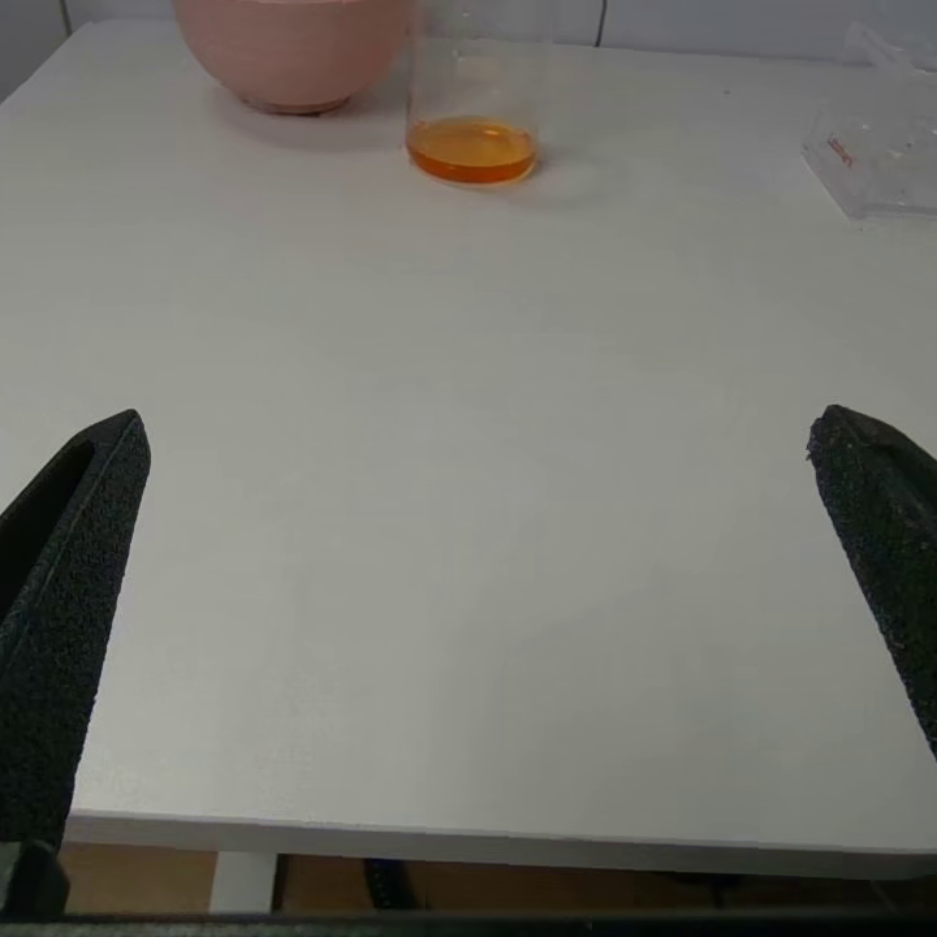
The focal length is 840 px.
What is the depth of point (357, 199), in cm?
43.7
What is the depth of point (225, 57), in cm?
46.8
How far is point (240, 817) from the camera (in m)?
0.21
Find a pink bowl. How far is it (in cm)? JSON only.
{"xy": [296, 54], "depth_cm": 45.7}
